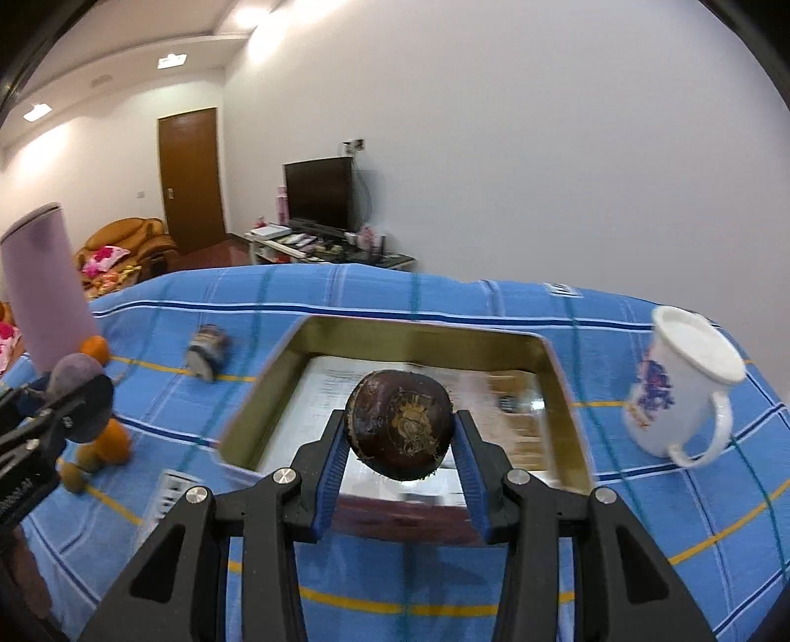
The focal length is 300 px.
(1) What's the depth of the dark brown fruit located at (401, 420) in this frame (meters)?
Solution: Estimated at 0.103 meters.
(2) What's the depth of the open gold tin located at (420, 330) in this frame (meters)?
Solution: Estimated at 0.237 meters.
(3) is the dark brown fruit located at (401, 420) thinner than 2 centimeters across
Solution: no
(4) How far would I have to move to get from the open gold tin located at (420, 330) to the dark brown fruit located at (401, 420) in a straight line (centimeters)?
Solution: Estimated: 14.1 centimeters.
